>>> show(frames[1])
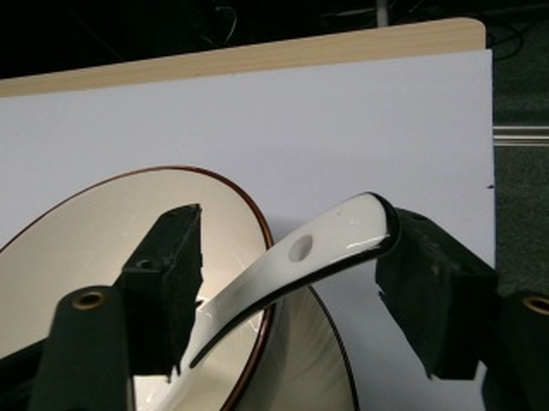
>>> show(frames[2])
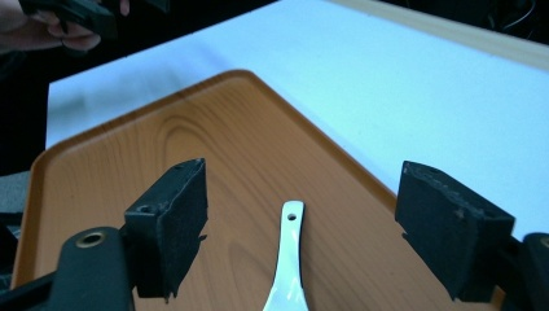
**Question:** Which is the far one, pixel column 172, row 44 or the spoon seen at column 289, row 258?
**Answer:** pixel column 172, row 44

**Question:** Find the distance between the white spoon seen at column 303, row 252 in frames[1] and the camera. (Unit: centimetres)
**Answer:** 8.2 cm

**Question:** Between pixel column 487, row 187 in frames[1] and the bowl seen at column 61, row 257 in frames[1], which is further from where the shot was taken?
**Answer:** pixel column 487, row 187 in frames[1]

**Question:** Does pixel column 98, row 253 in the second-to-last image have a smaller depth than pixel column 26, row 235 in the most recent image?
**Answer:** yes

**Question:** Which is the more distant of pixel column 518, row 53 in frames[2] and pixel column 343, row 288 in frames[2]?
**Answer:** pixel column 518, row 53 in frames[2]

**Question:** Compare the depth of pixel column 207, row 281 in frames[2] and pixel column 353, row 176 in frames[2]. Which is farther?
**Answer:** pixel column 353, row 176 in frames[2]

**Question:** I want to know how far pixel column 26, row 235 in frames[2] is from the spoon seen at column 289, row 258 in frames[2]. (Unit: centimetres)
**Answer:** 22.8 cm

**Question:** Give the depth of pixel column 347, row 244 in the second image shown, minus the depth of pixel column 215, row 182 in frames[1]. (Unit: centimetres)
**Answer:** 6.1 cm

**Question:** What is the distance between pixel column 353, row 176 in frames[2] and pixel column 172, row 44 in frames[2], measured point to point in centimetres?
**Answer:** 43.5 cm

